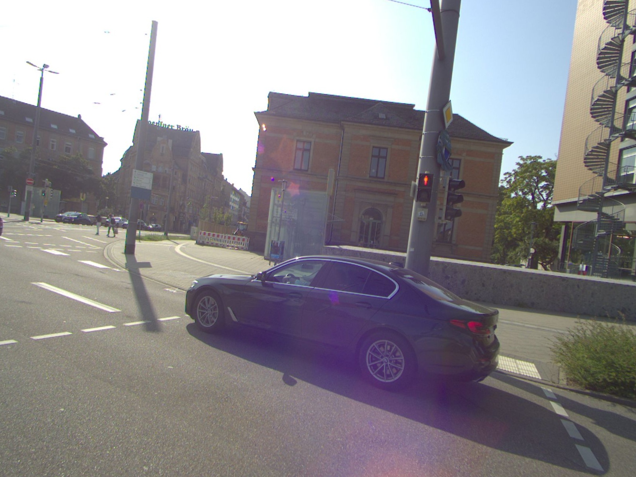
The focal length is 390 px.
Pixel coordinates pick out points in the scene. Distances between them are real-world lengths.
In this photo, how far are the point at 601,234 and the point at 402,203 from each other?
1374cm

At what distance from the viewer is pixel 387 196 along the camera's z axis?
31578mm

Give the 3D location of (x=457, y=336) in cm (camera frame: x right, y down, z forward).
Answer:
(152, 104, 435)

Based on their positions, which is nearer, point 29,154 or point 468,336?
point 468,336

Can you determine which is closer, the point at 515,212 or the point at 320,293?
the point at 320,293

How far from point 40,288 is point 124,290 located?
1.69 m

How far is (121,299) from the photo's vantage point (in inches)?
312

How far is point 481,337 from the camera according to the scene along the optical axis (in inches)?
169

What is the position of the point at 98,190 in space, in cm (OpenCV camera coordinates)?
(-4053, -849, 7059)

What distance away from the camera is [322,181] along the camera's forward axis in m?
32.3

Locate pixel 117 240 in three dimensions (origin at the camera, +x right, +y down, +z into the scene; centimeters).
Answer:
(-1447, 12, 2754)

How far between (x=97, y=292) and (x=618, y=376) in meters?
9.51

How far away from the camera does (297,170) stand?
32.6m

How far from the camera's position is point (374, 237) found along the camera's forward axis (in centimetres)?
3184

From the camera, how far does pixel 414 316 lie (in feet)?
14.8

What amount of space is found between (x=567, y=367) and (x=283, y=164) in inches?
1102

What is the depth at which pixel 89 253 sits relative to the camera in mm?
16423

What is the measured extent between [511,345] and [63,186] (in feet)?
262

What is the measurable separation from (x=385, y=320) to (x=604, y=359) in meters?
3.82

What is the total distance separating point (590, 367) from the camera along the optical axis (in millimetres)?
5875

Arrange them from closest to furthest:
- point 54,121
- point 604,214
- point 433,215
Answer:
point 433,215 → point 604,214 → point 54,121

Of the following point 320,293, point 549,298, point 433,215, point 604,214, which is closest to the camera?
point 320,293
